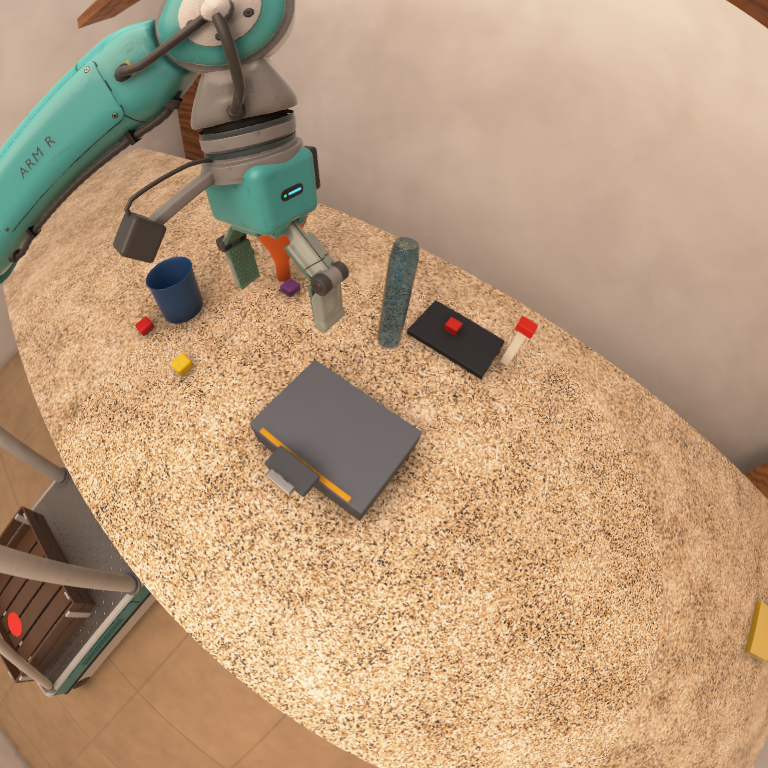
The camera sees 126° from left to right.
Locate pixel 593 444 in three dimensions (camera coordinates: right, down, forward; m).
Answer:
(0.356, 0.103, 0.515)

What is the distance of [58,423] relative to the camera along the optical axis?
1.370 feet

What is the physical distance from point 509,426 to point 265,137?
0.49 meters

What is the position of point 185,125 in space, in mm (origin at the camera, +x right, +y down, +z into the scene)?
(-1207, -1571, 1472)

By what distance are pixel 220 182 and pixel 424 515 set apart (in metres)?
0.42

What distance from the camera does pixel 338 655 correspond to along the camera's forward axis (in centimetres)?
32.3

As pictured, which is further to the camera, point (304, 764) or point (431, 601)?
point (304, 764)

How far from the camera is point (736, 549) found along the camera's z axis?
407 millimetres

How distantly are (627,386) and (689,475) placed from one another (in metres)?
0.23

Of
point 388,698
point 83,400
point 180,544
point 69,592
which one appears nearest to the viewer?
point 388,698

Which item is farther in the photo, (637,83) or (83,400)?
(637,83)

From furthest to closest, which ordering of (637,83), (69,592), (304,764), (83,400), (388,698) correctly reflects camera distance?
(304,764), (69,592), (637,83), (83,400), (388,698)

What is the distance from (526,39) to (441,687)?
1414mm

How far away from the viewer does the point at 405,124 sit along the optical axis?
1020 mm

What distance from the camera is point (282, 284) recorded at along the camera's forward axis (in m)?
0.60

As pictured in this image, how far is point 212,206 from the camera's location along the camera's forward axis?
20.9 cm

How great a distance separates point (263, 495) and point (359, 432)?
15.3cm

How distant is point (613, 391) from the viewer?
1.913ft

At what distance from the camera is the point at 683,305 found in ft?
2.77

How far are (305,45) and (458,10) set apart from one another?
2.193 feet

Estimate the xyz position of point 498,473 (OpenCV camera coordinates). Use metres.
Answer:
(0.165, 0.129, 0.474)

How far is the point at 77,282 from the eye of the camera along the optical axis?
1.954ft

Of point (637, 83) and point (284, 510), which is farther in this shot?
point (637, 83)
